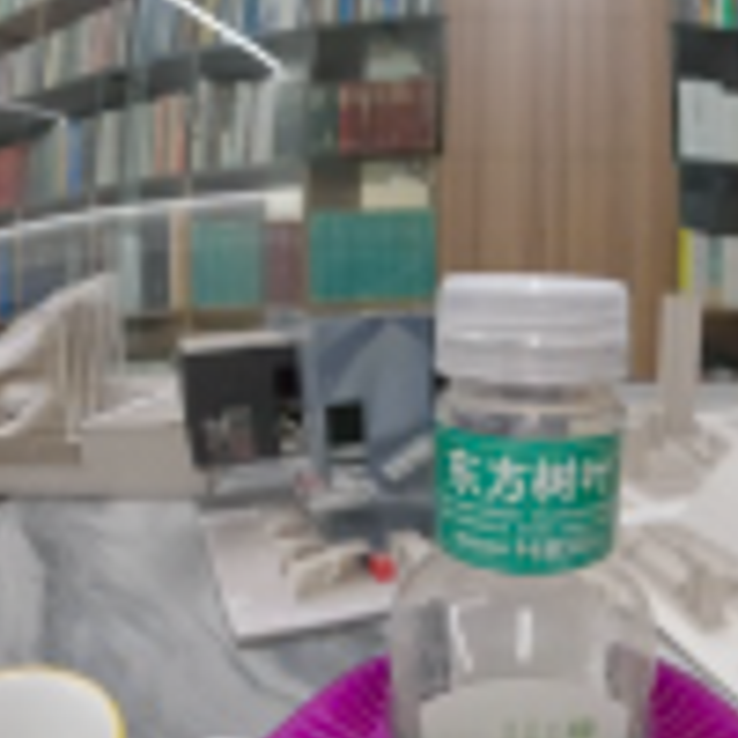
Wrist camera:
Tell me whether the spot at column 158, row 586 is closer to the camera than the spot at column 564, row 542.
no
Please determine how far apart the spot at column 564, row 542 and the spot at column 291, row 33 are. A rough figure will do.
Just about 2.3 m.
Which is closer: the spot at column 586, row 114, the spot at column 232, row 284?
Pretty sure it's the spot at column 586, row 114.
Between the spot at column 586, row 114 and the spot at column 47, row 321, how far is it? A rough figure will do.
Close to 1.7 m.
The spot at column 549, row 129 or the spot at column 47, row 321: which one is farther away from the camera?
It's the spot at column 549, row 129.
